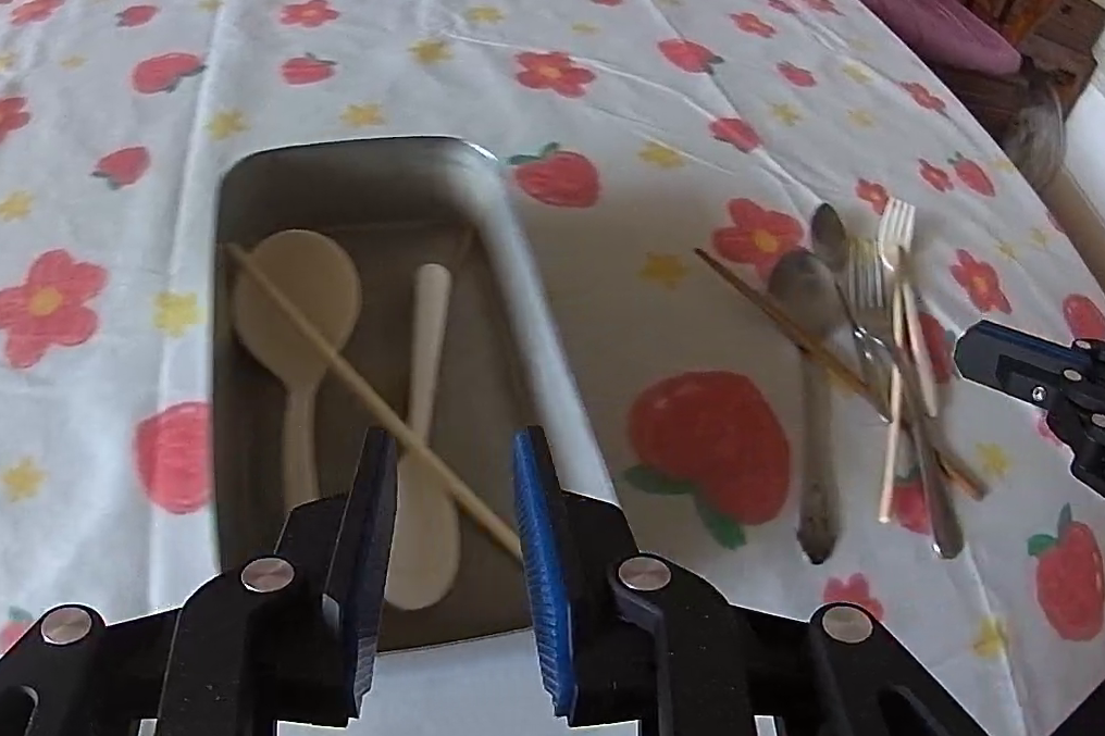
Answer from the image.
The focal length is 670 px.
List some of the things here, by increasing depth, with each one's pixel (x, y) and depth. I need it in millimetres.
beige plastic spoon: [423, 562]; 214 mm
beige plastic spoon: [312, 270]; 277 mm
metal spoon: [799, 281]; 315 mm
gray metal tray: [396, 206]; 320 mm
metal fork: [868, 286]; 340 mm
metal spoon: [829, 236]; 347 mm

